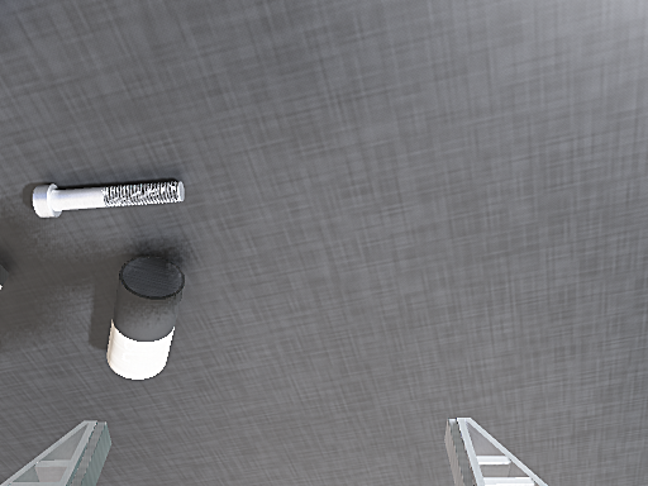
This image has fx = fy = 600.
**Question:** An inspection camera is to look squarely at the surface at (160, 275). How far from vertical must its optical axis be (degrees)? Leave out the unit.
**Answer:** 90

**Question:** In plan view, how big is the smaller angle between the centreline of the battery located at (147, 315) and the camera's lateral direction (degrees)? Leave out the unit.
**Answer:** 72

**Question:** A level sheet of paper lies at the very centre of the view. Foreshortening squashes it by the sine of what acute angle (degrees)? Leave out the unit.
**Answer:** 53

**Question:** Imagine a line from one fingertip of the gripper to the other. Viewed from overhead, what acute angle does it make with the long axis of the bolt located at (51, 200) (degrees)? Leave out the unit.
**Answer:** 4

